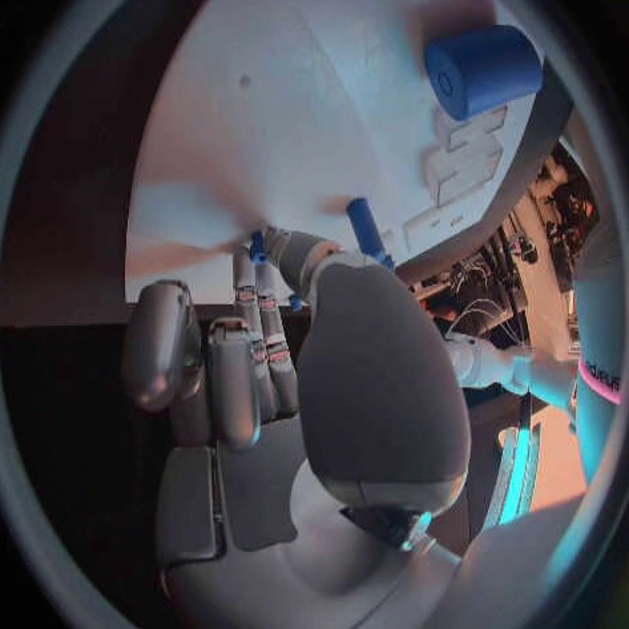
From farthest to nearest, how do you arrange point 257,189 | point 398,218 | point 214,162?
point 398,218 > point 257,189 > point 214,162

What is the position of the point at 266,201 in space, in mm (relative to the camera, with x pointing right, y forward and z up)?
(-30, 103, 58)

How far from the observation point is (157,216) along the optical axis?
2.82 inches

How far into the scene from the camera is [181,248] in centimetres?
10.1

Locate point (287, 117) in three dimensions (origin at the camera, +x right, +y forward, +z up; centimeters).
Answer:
(-1.1, 6.2, 7.2)

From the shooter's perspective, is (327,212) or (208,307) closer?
(327,212)

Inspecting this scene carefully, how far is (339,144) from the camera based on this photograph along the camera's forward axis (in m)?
0.083

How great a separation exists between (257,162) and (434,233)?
0.257 meters

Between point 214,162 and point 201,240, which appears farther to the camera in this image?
point 201,240

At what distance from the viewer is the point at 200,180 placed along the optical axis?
0.229 ft

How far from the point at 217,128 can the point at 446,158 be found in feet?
0.497

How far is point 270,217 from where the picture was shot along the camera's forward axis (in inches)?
4.59

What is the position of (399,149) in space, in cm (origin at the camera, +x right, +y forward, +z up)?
(5.8, 9.3, 8.8)

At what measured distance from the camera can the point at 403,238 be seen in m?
0.218

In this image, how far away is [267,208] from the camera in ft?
0.355

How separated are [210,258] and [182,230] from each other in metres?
0.038

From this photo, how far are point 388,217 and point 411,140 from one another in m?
0.081

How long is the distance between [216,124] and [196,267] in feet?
0.335

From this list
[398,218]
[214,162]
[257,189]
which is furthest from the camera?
[398,218]

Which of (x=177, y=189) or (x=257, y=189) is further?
(x=257, y=189)

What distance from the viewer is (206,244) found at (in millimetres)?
111

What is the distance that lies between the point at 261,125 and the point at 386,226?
6.23 inches

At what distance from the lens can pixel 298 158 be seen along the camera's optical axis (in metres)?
0.084
